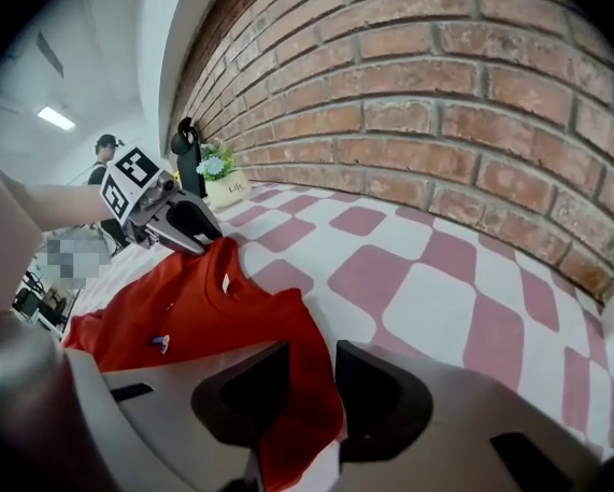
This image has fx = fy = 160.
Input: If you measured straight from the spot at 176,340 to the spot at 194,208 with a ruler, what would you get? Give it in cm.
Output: Somewhere around 20.6cm.
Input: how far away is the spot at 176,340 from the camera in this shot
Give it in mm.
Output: Around 128mm.
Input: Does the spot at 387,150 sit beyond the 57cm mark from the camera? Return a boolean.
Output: false
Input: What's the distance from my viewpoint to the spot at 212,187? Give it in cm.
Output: Its depth is about 39.6cm.
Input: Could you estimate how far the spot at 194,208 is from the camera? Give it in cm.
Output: It's roughly 24.3cm from the lens.
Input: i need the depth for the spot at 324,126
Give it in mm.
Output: The spot at 324,126 sits about 289mm away.
